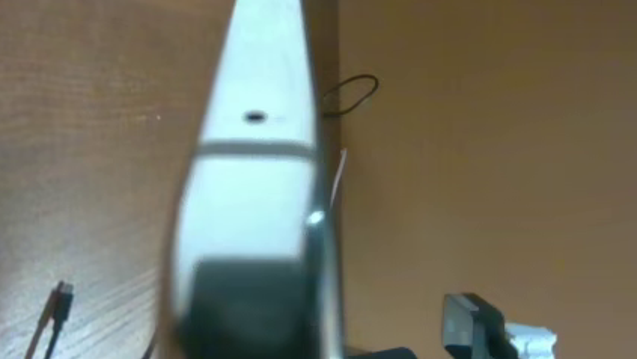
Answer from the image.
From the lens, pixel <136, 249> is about 41.7 centimeters away.
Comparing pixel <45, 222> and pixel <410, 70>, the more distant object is pixel <410, 70>.
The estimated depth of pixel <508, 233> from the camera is 95.6 centimeters.
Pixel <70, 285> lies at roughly 34.6 centimeters from the camera.
